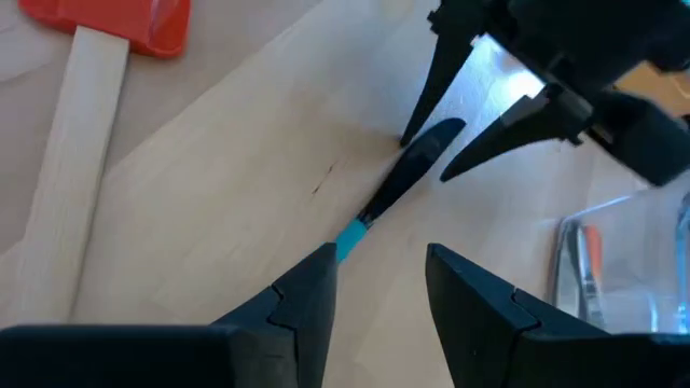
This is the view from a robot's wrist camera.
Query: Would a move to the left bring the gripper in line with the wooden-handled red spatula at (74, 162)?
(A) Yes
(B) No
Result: A
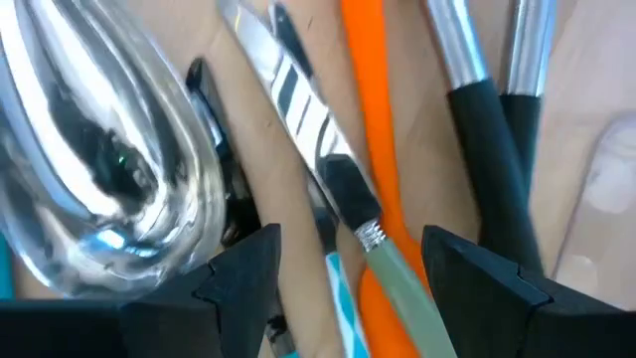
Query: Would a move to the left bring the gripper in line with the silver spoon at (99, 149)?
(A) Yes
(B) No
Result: A
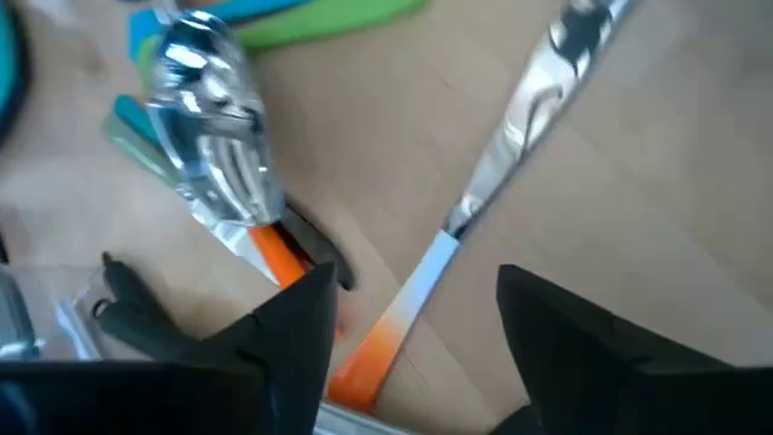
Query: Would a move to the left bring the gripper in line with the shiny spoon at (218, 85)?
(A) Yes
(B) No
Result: A
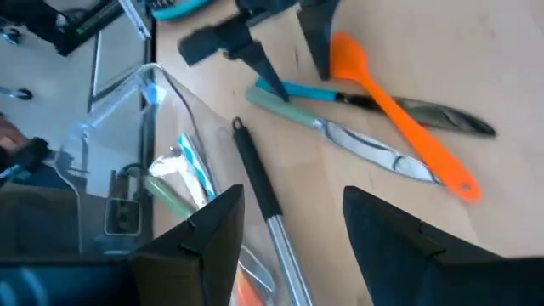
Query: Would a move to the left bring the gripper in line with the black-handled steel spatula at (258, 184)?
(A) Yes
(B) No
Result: A
